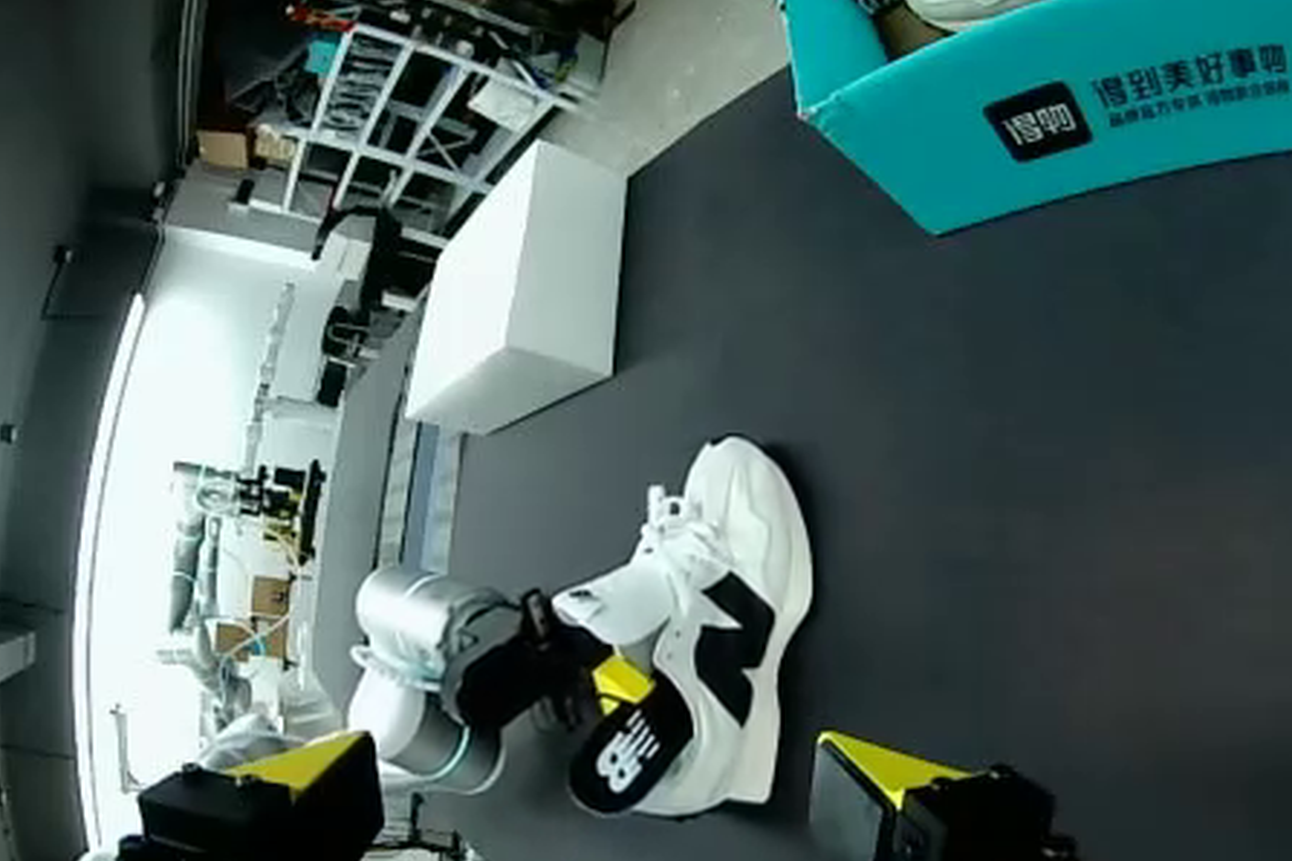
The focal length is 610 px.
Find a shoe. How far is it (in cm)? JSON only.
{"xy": [706, 608], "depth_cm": 40.5}
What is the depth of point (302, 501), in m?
3.631
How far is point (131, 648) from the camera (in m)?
3.577
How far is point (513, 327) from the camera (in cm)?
62.1
